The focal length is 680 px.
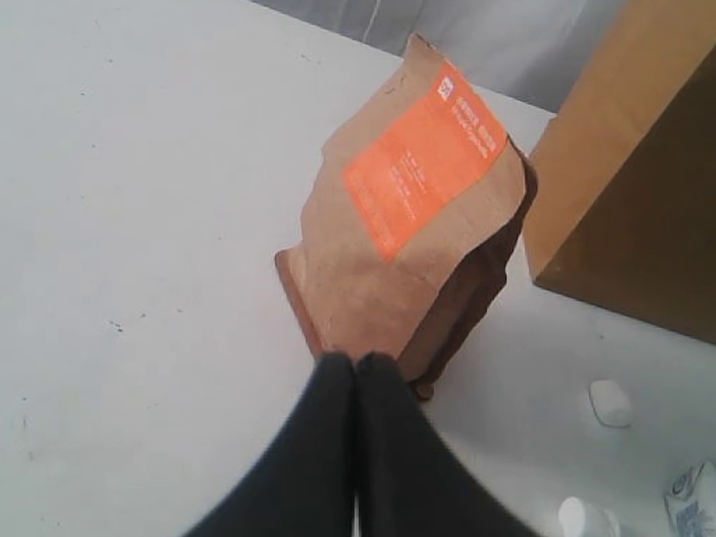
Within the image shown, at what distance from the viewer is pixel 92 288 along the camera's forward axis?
381mm

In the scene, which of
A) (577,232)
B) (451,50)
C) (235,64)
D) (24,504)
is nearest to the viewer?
(24,504)

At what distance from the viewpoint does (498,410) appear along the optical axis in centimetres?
43.6

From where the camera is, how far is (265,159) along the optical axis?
527 mm

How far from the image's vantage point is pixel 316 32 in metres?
0.725

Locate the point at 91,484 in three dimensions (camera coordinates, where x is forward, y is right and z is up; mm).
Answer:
(310, -117, -94)

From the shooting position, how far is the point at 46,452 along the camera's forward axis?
0.312 meters

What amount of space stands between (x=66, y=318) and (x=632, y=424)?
0.363 meters

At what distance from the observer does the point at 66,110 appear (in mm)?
477

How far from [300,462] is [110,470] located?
264 millimetres

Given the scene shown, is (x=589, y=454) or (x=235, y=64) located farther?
(x=235, y=64)

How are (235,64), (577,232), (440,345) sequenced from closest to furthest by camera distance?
(440,345)
(577,232)
(235,64)

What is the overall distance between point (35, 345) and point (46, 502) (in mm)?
82

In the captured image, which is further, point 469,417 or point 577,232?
point 577,232

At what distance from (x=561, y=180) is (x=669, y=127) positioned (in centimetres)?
10.5

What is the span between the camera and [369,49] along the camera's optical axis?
0.746m

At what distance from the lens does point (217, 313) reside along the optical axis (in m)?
0.402

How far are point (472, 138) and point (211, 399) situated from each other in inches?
7.39

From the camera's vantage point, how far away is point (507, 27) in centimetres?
81.3

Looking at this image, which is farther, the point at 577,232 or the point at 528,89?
the point at 528,89

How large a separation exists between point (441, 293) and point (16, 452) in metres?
0.202

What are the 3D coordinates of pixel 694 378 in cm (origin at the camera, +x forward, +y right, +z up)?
(53.9, 25.5, -8.3)

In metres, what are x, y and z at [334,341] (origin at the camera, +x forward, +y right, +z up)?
(0.389, -0.013, -0.041)
